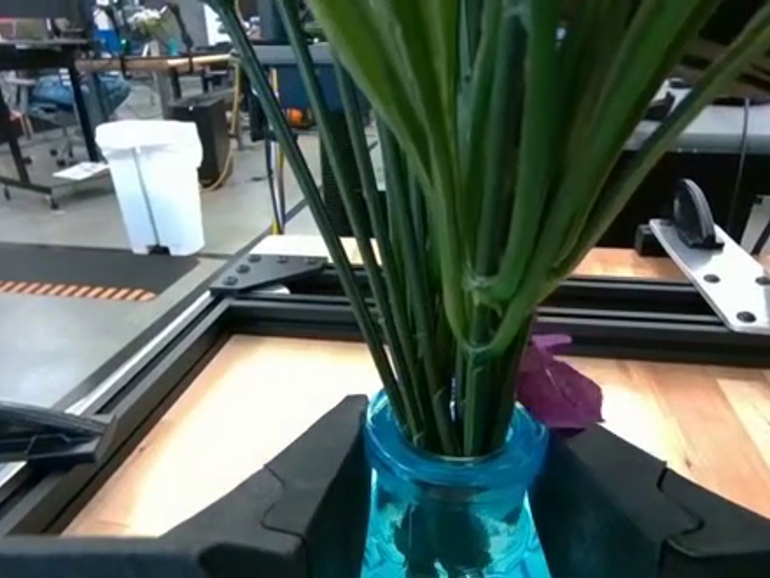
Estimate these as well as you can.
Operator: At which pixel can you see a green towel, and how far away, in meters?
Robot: This photo doesn't show any green towel.
